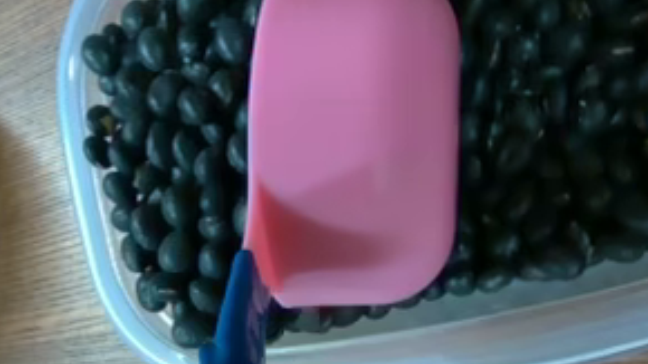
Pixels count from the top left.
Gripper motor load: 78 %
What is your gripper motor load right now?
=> 78 %
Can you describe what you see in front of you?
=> I see a clear plastic container filled with many small, dark, bean-like pieces. A pink scoop-shaped tool with a blue handle is over them. The container sits on a surface with a light wood grain.
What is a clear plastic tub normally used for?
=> It is normally used for holding and storing things, such as food.
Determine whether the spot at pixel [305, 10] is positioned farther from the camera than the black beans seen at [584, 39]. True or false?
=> False.
